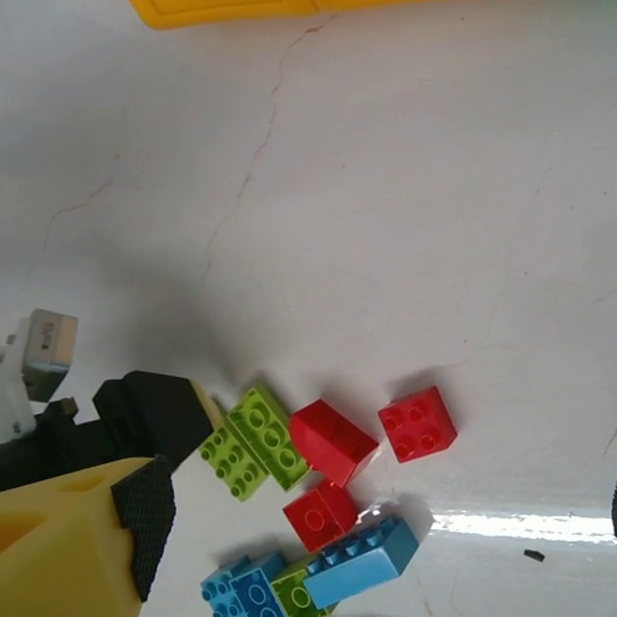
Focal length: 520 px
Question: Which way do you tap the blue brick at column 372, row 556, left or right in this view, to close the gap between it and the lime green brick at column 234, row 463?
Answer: left

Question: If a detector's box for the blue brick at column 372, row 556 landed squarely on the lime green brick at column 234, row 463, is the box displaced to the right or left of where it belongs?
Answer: left

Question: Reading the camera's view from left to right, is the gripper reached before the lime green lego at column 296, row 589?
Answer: no

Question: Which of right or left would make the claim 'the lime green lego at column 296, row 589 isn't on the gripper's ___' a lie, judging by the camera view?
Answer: left

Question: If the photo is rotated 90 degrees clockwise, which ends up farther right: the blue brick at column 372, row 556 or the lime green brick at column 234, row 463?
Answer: the lime green brick

